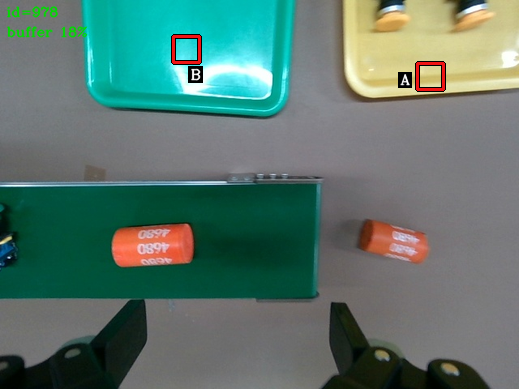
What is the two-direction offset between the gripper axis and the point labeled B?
8.3cm left / 21.9cm up
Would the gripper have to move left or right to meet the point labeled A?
right
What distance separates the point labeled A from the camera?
40.4cm
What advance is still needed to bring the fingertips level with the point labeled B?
26.4cm
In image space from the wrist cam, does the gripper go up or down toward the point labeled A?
up
